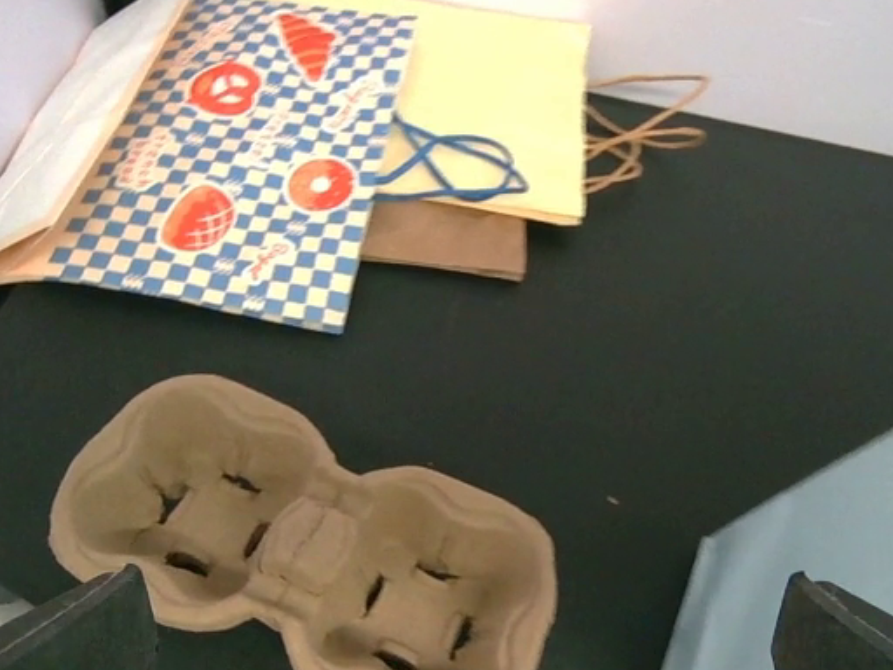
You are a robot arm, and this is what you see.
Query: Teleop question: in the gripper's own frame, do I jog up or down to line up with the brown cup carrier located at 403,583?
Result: Down.
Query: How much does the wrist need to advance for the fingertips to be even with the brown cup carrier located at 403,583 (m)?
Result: 0.178 metres.
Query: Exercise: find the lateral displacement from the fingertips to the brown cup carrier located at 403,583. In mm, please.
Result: 31 millimetres to the left.
